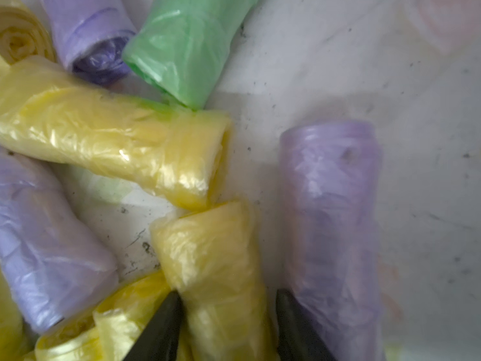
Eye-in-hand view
The sideways direction that takes the gripper away from the green roll at (178, 51) is right.
On the horizontal axis of the image, the gripper is positioned relative to the yellow roll at (53, 117) on the right.
The vertical direction in the picture that takes the green roll at (178, 51) to the yellow roll at (53, 117) is down.
